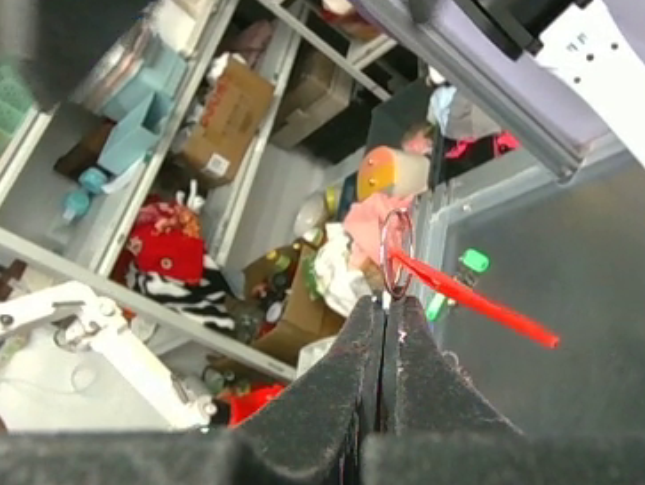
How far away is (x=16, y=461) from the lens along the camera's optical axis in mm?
36

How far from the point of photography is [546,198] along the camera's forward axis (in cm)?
84.9

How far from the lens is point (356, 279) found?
2055 mm

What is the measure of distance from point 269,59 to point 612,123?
94.27 inches

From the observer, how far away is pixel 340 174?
114.15 inches

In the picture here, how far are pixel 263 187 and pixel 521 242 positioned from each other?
1999mm

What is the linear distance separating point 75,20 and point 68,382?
213.9cm

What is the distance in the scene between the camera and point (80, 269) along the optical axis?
1906mm

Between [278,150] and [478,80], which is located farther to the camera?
[278,150]

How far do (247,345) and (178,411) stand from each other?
1.139 meters

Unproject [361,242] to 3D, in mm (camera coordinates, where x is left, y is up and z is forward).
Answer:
(-121, 1, 2101)

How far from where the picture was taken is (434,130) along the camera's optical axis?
230.4 centimetres

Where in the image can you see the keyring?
[397, 237]

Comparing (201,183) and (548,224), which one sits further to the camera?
(201,183)

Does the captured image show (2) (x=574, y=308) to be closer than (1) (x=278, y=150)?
Yes

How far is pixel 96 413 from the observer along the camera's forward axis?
7.049 ft

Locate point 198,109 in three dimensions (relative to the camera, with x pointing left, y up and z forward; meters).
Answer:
(0.400, 0.438, 2.345)

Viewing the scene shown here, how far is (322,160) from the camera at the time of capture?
3.065 m
